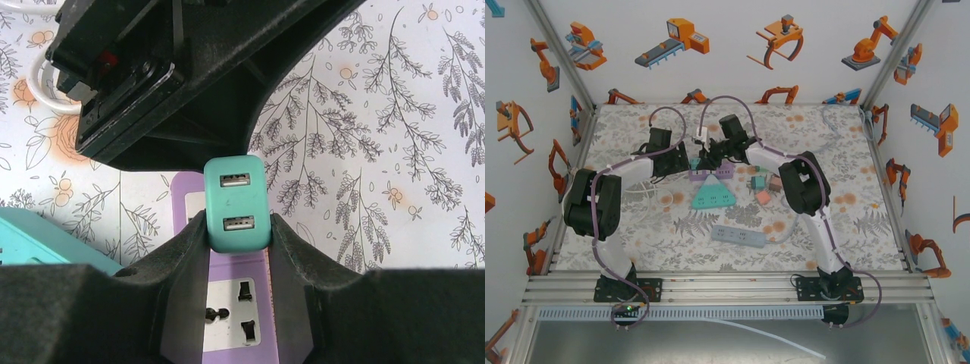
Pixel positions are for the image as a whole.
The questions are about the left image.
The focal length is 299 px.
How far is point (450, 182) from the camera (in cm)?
20.4
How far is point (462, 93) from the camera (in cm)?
21.9
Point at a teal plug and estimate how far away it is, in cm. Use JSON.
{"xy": [236, 203], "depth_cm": 12.1}
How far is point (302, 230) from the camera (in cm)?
19.6
